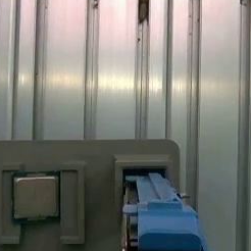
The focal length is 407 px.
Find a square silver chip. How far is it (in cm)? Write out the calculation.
Location: (37, 196)
Endpoints: (36, 173), (36, 219)
Apparent size = 219 − 173 = 46 px
True size ≈ 3.4 cm
Depth = focal length × true size / apparent size = 407 × 3.4 / 46 = 30.1 cm
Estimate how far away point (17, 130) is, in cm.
31.5
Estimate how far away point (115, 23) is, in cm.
31.8
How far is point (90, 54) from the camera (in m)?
0.32
